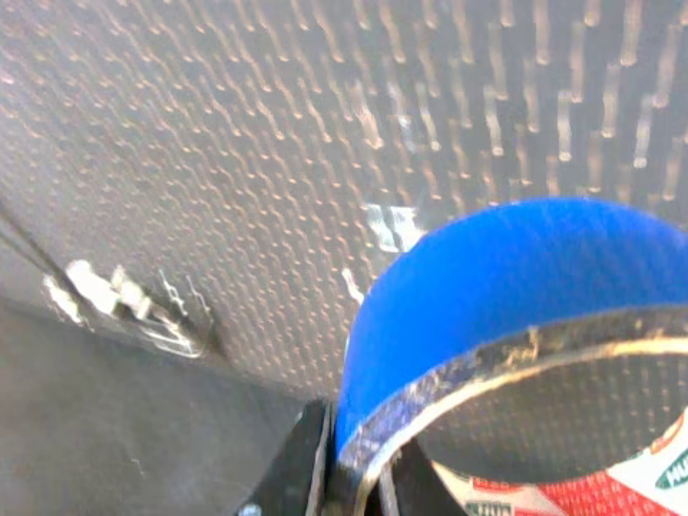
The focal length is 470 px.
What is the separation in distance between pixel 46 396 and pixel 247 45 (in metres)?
0.340

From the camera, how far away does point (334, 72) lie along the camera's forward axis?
0.613 feet

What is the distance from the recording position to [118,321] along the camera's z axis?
1.283 ft

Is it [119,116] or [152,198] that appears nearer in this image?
[119,116]

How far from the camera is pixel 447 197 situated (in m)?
0.236

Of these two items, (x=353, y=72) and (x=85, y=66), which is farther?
(x=85, y=66)

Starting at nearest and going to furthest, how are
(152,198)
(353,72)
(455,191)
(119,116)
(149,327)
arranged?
(353,72)
(455,191)
(119,116)
(152,198)
(149,327)

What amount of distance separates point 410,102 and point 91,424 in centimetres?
33.7

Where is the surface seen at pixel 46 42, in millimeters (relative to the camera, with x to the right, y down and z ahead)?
(-145, -105, 230)

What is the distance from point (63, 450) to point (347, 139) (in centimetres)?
32.5

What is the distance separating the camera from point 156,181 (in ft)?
0.986

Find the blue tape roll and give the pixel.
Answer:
(539, 273)

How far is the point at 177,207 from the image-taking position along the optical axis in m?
0.316

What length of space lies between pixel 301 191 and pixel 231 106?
0.063 meters

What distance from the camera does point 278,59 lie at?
0.611ft

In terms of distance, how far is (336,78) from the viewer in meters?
0.189

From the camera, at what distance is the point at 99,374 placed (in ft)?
1.228

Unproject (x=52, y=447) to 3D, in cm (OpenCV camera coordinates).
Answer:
(-22.4, 14.6, 35.8)
